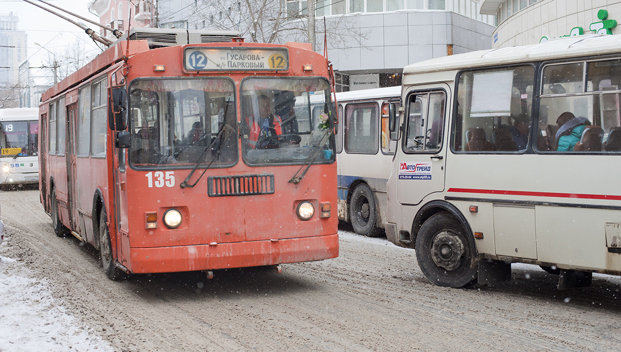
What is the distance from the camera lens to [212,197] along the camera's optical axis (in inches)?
306

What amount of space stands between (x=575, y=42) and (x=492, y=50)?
1.16 m

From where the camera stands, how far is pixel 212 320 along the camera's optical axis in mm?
6949

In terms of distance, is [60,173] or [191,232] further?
[60,173]

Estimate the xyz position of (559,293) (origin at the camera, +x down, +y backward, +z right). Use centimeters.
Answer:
(138, -818, 293)

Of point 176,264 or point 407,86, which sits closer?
point 176,264

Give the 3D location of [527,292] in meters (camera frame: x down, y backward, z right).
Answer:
(1.39, -8.32, 2.59)

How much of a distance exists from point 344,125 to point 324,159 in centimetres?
701

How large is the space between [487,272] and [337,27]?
21481 mm

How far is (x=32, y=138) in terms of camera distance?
2720cm

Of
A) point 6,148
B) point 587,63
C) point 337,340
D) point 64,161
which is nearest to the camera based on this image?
point 337,340

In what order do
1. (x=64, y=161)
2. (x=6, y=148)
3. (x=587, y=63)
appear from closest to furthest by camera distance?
1. (x=587, y=63)
2. (x=64, y=161)
3. (x=6, y=148)

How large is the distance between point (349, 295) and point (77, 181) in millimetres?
5362

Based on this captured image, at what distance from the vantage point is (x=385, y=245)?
12.9 m

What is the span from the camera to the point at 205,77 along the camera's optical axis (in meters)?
7.82

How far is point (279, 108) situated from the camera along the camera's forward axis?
8.05 meters

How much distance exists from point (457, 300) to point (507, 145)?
1830 mm

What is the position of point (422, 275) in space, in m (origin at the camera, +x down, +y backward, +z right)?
(1.36, -9.54, 1.54)

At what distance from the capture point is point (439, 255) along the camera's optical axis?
8688 mm

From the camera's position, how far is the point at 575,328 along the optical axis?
6461mm

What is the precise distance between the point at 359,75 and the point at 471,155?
85.1ft

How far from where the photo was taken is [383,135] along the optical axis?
14.0m
